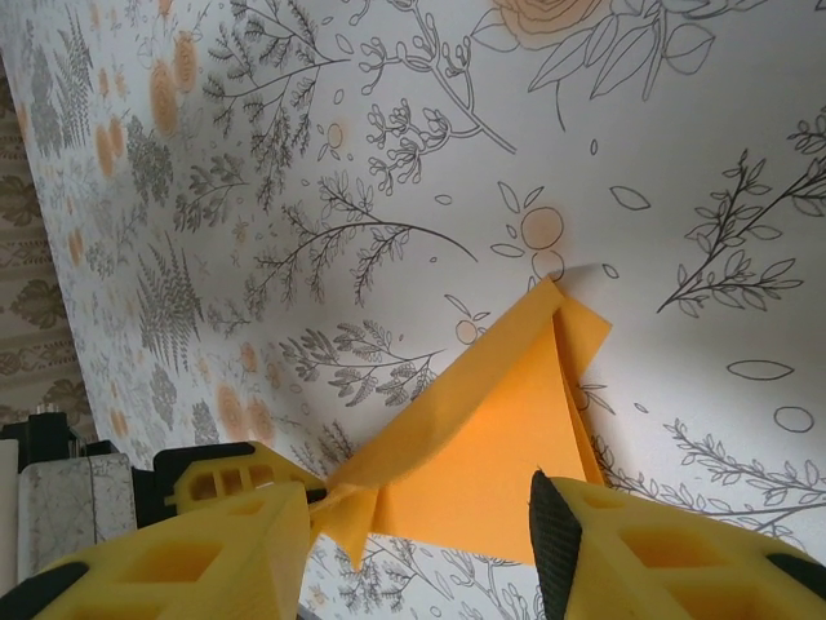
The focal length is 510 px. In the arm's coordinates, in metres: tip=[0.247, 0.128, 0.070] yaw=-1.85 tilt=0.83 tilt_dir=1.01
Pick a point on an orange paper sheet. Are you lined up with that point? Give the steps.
Orange paper sheet: at (443, 477)
Where the gripper would land if it went straight down: (583, 406)
Offset right in the picture ~ -0.051 m
Offset up in the picture ~ -0.043 m
Picture right, in the arm's axes = (cos(yaw), sin(yaw)) = (cos(-1.85), sin(-1.85)) = (-0.276, -0.961)
Picture up, in the arm's axes = (-sin(yaw), cos(yaw)) = (0.961, -0.276)
Move = offset right * picture right + offset up * picture up = -0.051 * (-0.276, -0.961) + (-0.043) * (0.961, -0.276) = (-0.027, 0.061) m
New position = tip + move = (0.247, 0.128) + (-0.027, 0.061) = (0.220, 0.189) m
Distance to move = sqrt((-0.027)**2 + 0.061**2) = 0.067 m
Lined up (within 0.02 m)? 0.067 >= 0.02, so no
